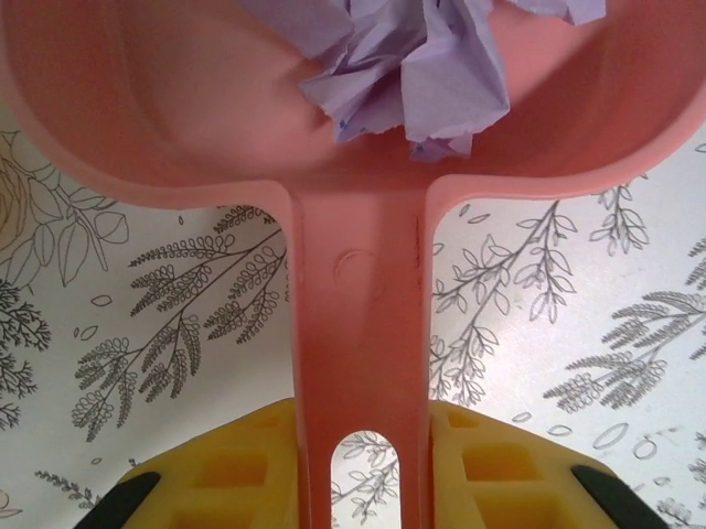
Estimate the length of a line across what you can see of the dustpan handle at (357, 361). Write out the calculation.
Actual size ~ 2.3 cm
Endpoints: (293, 363), (427, 359)
Apparent size = sqrt((427 - 293)**2 + (363 - 359)**2) = 134 px
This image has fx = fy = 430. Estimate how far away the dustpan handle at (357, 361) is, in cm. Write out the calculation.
Depth = focal length * actual size / apparent size = 430 * 2.3 / 134 = 7.4 cm
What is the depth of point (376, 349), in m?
0.076
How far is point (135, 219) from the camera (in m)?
0.113
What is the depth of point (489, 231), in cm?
11.3
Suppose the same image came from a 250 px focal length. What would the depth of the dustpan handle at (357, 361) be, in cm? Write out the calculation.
Depth = focal length * actual size / apparent size = 250 * 2.3 / 134 = 4.3 cm
